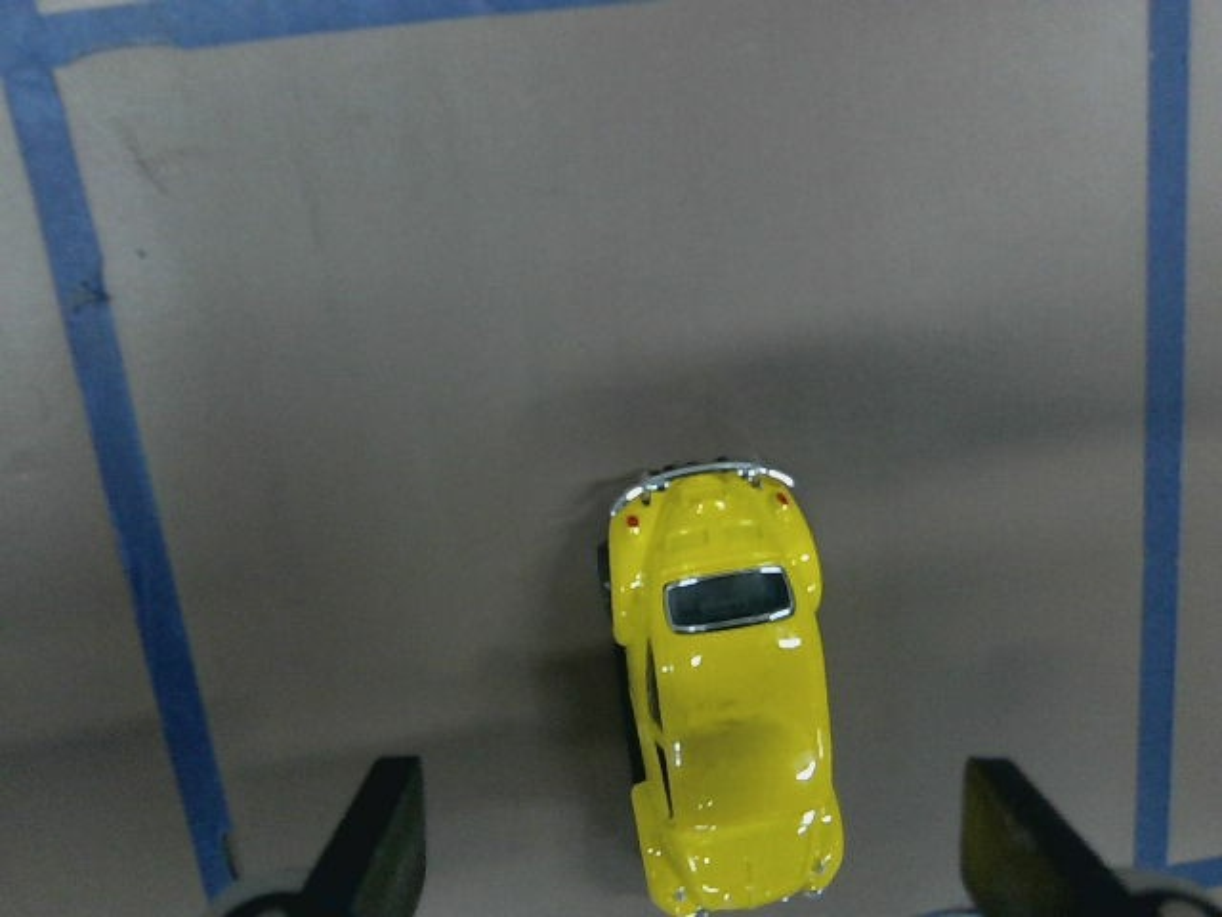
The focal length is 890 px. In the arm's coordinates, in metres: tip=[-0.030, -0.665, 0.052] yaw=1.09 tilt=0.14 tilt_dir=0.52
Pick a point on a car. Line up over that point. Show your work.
Car: at (711, 558)
Where the gripper would land: (663, 720)
Error right in the image ≈ 0.012 m
Error up in the image ≈ 0.032 m
Image right, in the arm's axes = (cos(yaw), sin(yaw)) = (cos(1.09), sin(1.09)) = (0.462, 0.887)
Image up, in the arm's axes = (-sin(yaw), cos(yaw)) = (-0.887, 0.462)
Move = error right · image right + error up · image up = 0.012 · (0.462, 0.887) + 0.032 · (-0.887, 0.462) = (-0.023, 0.025) m
Target = tip + move = (-0.030, -0.665) + (-0.023, 0.025) = (-0.053, -0.640) m
Length of the move = √((-0.023)² + 0.025²) = 0.034 m
Lined up before the move (within 0.02 m)? 0.034 ≥ 0.02, so no
